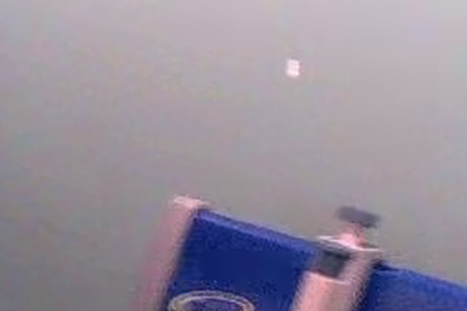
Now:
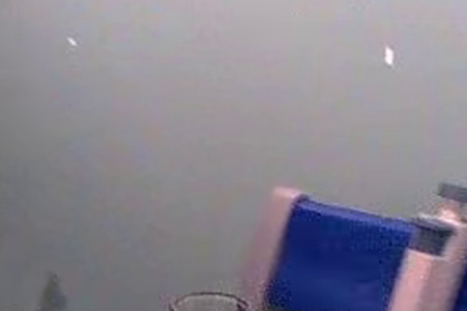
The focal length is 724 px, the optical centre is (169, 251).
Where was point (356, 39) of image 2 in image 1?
[262, 47]
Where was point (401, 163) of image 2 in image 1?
[302, 177]
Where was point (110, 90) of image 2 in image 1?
[6, 78]
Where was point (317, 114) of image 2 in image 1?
[220, 120]
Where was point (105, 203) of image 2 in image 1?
out of view
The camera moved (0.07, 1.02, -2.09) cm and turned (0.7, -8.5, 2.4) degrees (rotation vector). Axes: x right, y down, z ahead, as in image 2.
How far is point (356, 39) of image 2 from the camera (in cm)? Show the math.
Same point in image 1: (262, 47)
Lens distortion: small
Corrected for the turn = (262, 47) rotated by (-0.7, 8.5, -2.4) degrees = (365, 44)
Shift in x = 365 - 356 = 9 px, too small to triangulate
Depth: about 52.8 cm
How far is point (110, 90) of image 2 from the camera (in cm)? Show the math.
Same point in image 1: (6, 78)
Lens distortion: small
Corrected for the turn = (6, 78) rotated by (-0.7, 8.5, -2.4) degrees = (110, 96)
Shift in y = 96 - 90 = 6 px, too small to triangulate
Depth: about 78.5 cm
